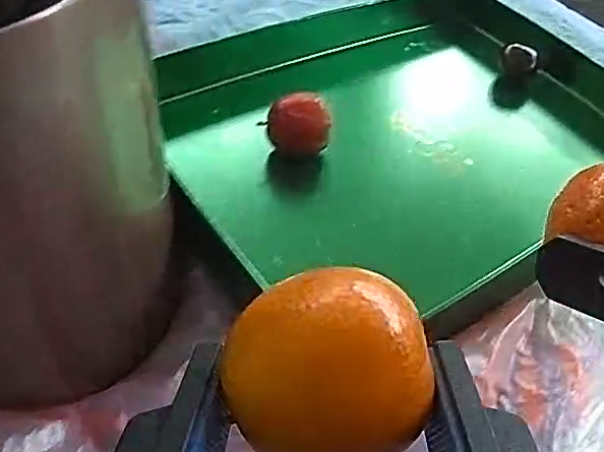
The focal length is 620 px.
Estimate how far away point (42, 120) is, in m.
0.158
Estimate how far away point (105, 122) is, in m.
0.181
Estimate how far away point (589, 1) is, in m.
1.859
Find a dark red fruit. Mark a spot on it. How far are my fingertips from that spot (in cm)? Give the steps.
Where the fingertips would meet: pixel (319, 363), depth: about 13.1 cm
Dark red fruit: pixel (298, 122), depth: about 31.9 cm
Forward = object depth - fingertip depth = 31.9 - 13.1 = 18.8 cm
Right of the fingertips: about -1.1 cm
Down from the fingertips: about -7.5 cm
Distance = sqrt(forward^2 + right^2 + down^2) = sqrt(18.8^2 + (-1.1)^2 + (-7.5)^2) = 20.3 cm
